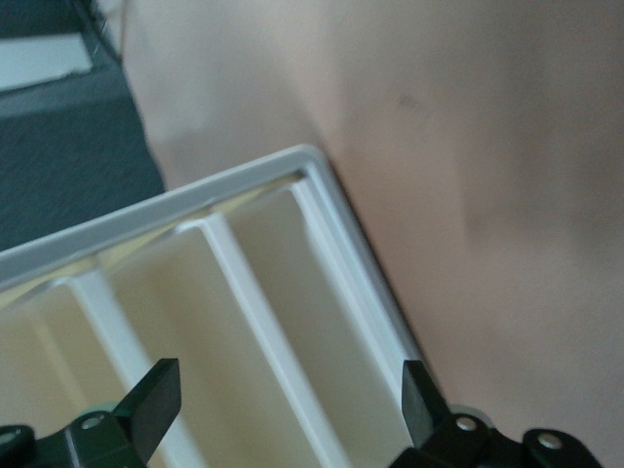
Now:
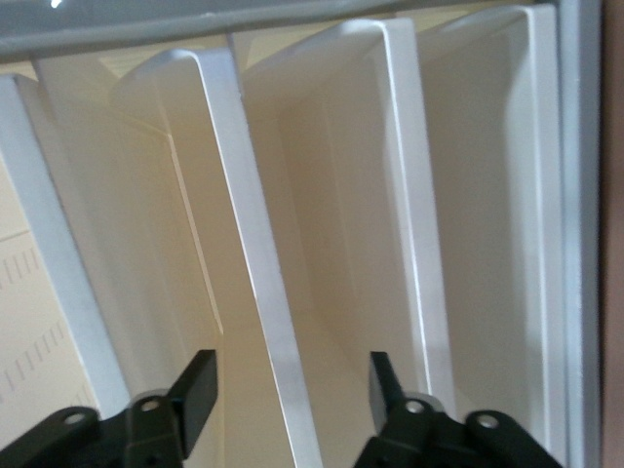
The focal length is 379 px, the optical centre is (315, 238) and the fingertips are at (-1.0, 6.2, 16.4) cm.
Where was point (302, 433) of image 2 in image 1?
out of view
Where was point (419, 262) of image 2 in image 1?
[283, 367]
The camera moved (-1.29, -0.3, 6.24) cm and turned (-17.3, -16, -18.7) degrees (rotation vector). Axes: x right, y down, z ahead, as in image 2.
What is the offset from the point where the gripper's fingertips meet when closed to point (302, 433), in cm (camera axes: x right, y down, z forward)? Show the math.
Same point in image 1: out of view, so can't triangulate
Depth by eye ≈ 15.5 cm
Right of the camera = (x − centre x) × depth ÷ focal length = (302 − 315) × 15.5 ÷ 379 = -0.5 cm
Down from the camera = (y − centre y) × depth ÷ focal length = (433 − 238) × 15.5 ÷ 379 = 8.0 cm
Offset = (right, down, depth) − fingertips = (-0.5, 8.0, 15.5) − (-1.0, 6.2, 16.4) = (0.5, 1.8, -0.9) cm
Would the fingertips close on that exact spot? maybe
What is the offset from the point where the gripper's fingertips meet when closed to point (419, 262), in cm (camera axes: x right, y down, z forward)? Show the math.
Same point in image 1: (283, 367)
Lens distortion: small
Without the rotation = (283, 367) rotated by (17.3, 16, 18.7) degrees = (368, 250)
Parallax in x = 368 − 419 = -51 px
Pixels from centre = 368 − 315 = 53 px
Depth = (focal length × move right − pixels from centre × move ahead) ÷ parallax = (379 × (-1.29) − 53 × 6.24) ÷ (-51) = (-488.91 − 330.72) ÷ (-51) = -819.63 ÷ (-51) = 16.1 cm
Right of the camera = (x − centre x) × depth ÷ focal length = (419 − 315) × 16.1 ÷ 379 = 4.4 cm
Down from the camera = (y − centre y) × depth ÷ focal length = (262 − 238) × 16.1 ÷ 379 = 1.0 cm
Offset = (right, down, depth) − fingertips = (4.4, 1.0, 16.1) − (-1.0, 6.2, 16.4) = (5.4, -5.2, -0.3) cm
Would the fingertips close on that exact spot? no
